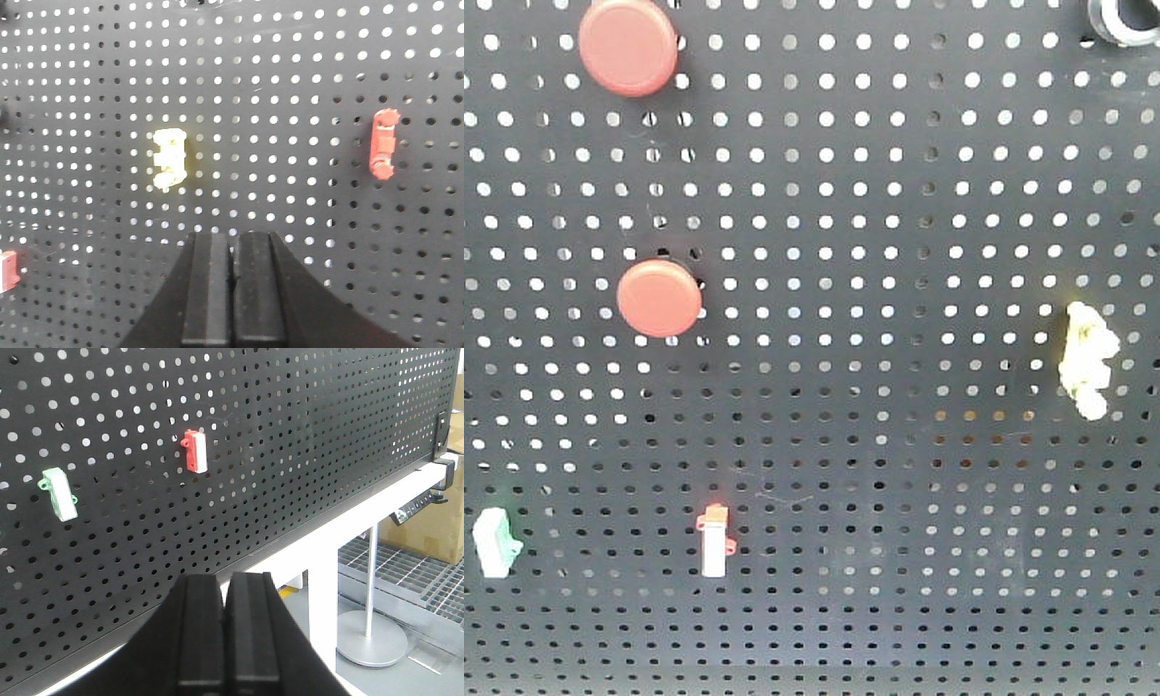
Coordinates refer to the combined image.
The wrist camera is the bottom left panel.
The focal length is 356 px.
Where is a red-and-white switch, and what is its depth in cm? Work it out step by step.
Location: (196, 449)
Edges: (192, 430), (195, 472)
Span in pixels = sqrt((195 - 192)^2 + (472 - 430)^2) = 42 px
Physical span ≈ 3.9 cm
Depth = focal length * physical span / span in pixels = 356 * 3.9 / 42 = 33.1 cm
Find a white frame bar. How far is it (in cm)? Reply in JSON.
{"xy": [363, 511], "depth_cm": 56.3}
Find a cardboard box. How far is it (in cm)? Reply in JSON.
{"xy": [435, 539], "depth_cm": 140.0}
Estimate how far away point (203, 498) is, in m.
0.368
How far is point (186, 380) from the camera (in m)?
0.320
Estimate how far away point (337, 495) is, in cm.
53.0
